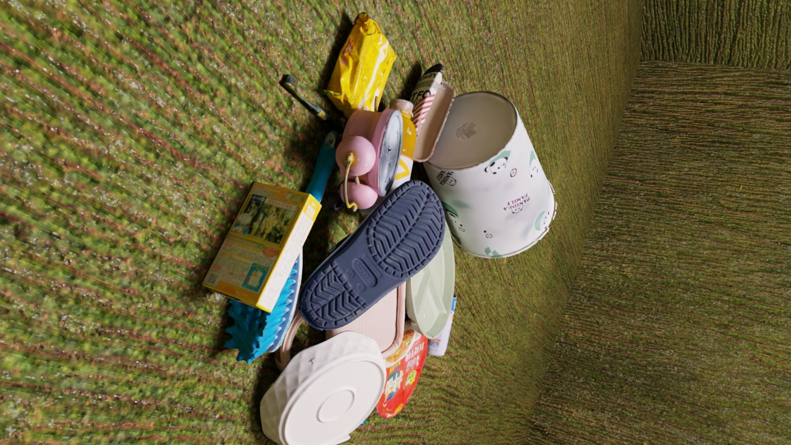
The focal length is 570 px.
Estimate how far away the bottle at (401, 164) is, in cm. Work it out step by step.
Edges: (399, 98), (367, 215)
Physical size ≈ 18.6 cm
Size in pixels = √((399 − 367)² + (215 − 98)²) = 121 px
Depth = focal length × physical size / size in pixels = 570 × 18.6 / 121 = 87.6 cm
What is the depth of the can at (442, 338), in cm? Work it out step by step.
Edges: (454, 297), (440, 356)
Physical size ≈ 13.3 cm
Size in pixels = √((454 − 440)² + (356 − 297)²) = 61 px
Depth = focal length × physical size / size in pixels = 570 × 13.3 / 61 = 124.3 cm
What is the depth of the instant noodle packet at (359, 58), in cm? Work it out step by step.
Edges: (380, 28), (344, 114)
Physical size ≈ 12.9 cm
Size in pixels = √((380 − 344)² + (114 − 28)²) = 93 px
Depth = focal length × physical size / size in pixels = 570 × 12.9 / 93 = 79.1 cm
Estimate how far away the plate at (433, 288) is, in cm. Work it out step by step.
Edges: (445, 228), (444, 326)
Physical size ≈ 17.5 cm
Size in pixels = √((445 − 444)² + (326 − 228)²) = 98 px
Depth = focal length × physical size / size in pixels = 570 × 17.5 / 98 = 101.8 cm
